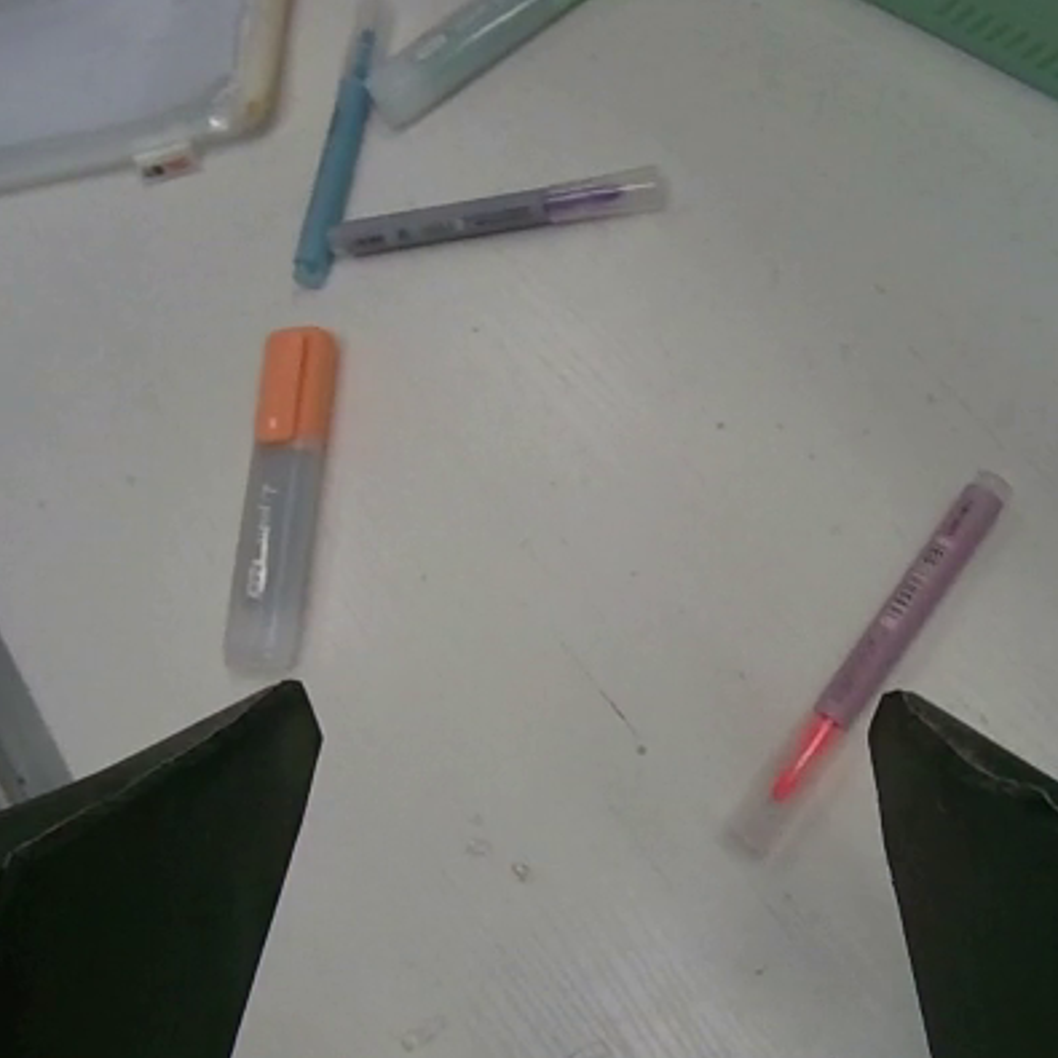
range to the pink pen at pixel <965, 529>: 11.1 in
the orange-capped marker at pixel <298, 381> est. width: 0.9 in
true distance the pink pen at pixel <965, 529> to the orange-capped marker at pixel <298, 381>: 8.5 in
object length the orange-capped marker at pixel <298, 381>: 4.6 in
